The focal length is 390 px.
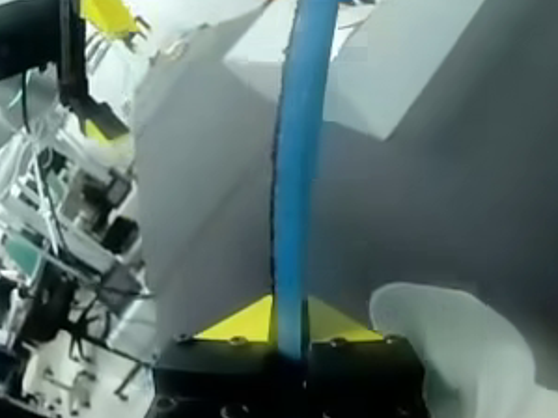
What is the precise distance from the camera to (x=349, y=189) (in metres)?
0.372

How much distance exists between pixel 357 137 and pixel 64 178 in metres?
4.081

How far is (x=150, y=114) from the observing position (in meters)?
1.708

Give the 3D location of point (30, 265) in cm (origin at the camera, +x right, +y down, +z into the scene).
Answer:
(-153.8, 40.3, 209.6)

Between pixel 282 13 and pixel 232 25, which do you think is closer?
pixel 282 13

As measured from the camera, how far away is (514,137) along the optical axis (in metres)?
0.253

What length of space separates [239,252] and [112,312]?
178.6 cm

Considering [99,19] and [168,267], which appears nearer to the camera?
[99,19]

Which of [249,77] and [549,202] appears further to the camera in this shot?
[249,77]

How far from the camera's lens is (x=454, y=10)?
1.120ft

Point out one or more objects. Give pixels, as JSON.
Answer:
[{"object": "insole", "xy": [308, 77]}, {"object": "shoe", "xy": [467, 383]}]

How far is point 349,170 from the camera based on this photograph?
387mm

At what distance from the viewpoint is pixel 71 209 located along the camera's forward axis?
3.531 meters

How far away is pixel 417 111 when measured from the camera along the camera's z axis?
35.4 cm

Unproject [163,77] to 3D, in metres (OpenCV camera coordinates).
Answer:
(-0.701, -0.769, 2.195)

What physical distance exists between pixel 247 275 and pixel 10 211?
192.7 cm

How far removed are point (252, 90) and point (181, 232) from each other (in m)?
0.312

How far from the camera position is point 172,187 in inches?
31.83
